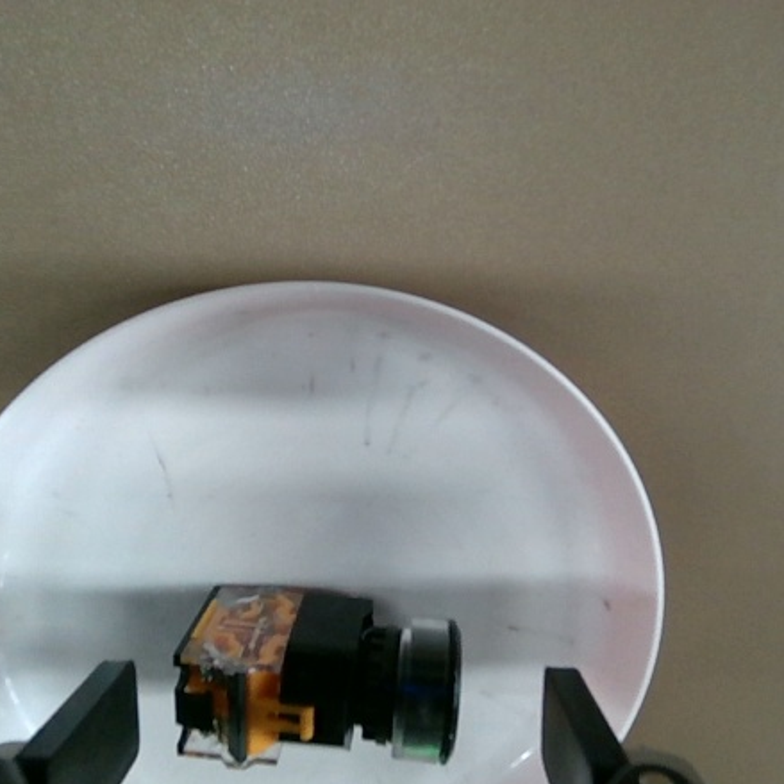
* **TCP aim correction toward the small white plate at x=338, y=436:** Left 3 mm, up 56 mm
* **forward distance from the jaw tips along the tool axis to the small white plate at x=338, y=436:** 21 mm
